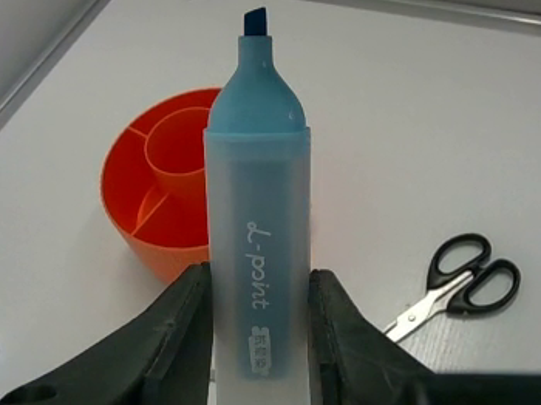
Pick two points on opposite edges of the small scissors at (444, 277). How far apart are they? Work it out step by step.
Real span ≈ 5.2 cm
Edges: (436, 250), (456, 313)
Apparent span = sqrt((456 - 436)^2 + (313 - 250)^2) = 66 px
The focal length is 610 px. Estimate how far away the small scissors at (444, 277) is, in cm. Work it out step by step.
Distance from the camera = focal length * real span / apparent span = 610 * 5.2 / 66 = 48.1 cm
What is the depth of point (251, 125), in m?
0.12
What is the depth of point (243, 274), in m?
0.13
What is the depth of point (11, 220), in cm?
56.0
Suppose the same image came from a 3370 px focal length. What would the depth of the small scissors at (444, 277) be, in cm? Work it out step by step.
Distance from the camera = focal length * real span / apparent span = 3370 * 5.2 / 66 = 265.5 cm
